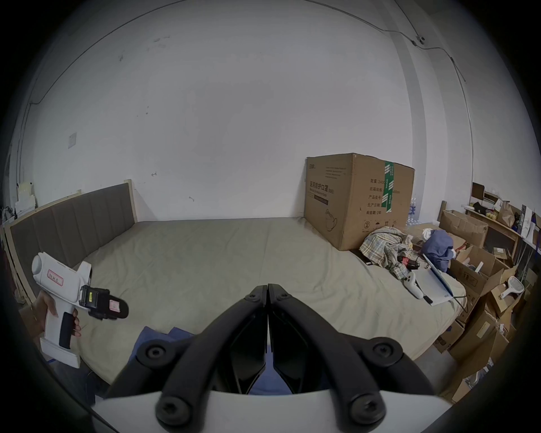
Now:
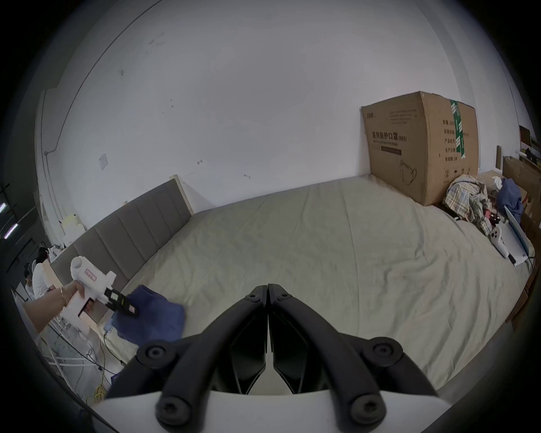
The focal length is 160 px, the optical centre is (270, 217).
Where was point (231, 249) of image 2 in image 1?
[161, 261]
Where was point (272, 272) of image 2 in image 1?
[189, 284]
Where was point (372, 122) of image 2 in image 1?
[312, 173]
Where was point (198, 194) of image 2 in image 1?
[145, 204]
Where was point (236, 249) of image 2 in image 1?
[166, 262]
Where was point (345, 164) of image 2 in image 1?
[282, 205]
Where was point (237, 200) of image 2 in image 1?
[178, 218]
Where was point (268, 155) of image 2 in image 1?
[214, 184]
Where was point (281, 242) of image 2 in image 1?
[203, 262]
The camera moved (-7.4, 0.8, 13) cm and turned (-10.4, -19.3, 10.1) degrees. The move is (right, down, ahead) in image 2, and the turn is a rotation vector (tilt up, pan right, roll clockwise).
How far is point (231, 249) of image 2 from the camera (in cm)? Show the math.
Match in image 1: (161, 261)
Lens distortion: too large to triangulate
Estimated depth ≈ 64.5 cm
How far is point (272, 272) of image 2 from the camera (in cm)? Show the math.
Match in image 1: (189, 284)
Lens distortion: too large to triangulate
Estimated depth ≈ 47.3 cm
